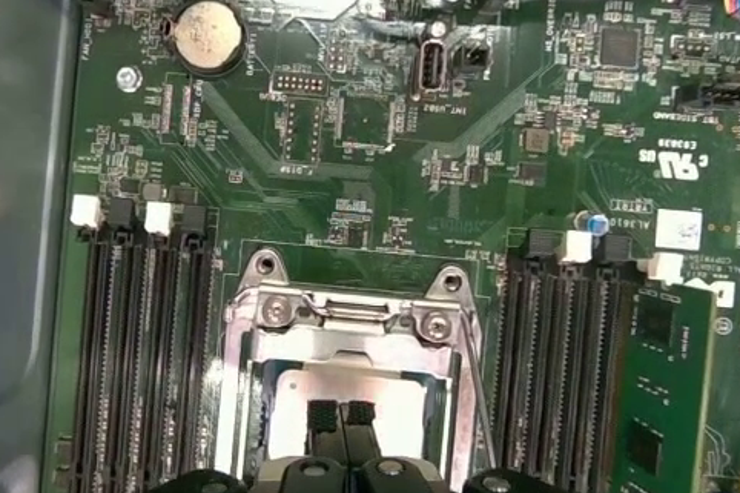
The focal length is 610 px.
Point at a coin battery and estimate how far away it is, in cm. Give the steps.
Position in the image: (208, 36)
Endpoints: (183, 7), (233, 67)
Span in the image = sqrt((233 - 183)^2 + (67 - 7)^2) = 78 px
Actual span: about 2.3 cm
Depth = focal length * actual span / span in the image = 610 * 2.3 / 78 = 18.0 cm
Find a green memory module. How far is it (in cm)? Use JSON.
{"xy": [657, 406], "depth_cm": 15.9}
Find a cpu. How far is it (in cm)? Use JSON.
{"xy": [283, 406], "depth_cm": 17.4}
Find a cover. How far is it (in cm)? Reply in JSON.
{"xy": [343, 314], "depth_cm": 17.6}
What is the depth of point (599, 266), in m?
0.172
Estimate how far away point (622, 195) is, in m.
0.181
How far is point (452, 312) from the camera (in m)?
0.176
